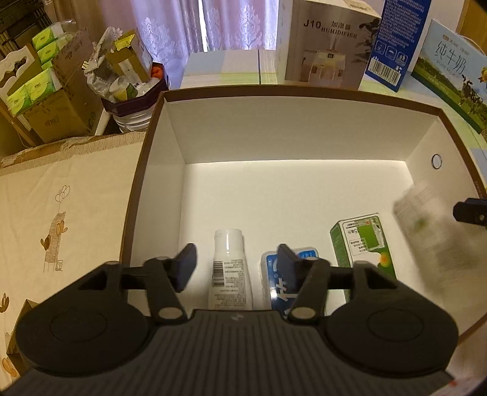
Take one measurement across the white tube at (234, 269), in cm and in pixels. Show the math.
Real size ~ 3.3 cm
Edges: (212, 269), (247, 269)
Size in the image = 247 - 212 = 35 px
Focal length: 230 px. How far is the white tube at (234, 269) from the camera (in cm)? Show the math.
Depth = focal length * real size / size in the image = 230 * 3.3 / 35 = 21.7 cm
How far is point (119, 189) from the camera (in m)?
0.611
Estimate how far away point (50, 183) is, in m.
0.639
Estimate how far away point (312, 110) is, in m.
0.212
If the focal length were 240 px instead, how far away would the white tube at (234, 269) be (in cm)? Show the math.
Depth = focal length * real size / size in the image = 240 * 3.3 / 35 = 22.6 cm
